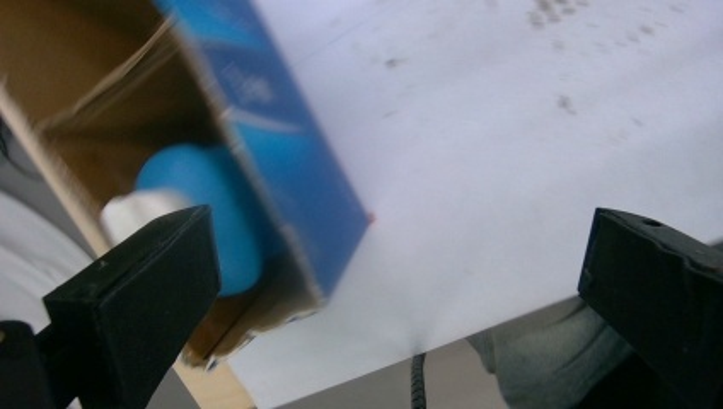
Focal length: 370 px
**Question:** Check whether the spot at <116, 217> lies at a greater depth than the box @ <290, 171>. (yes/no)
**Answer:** No

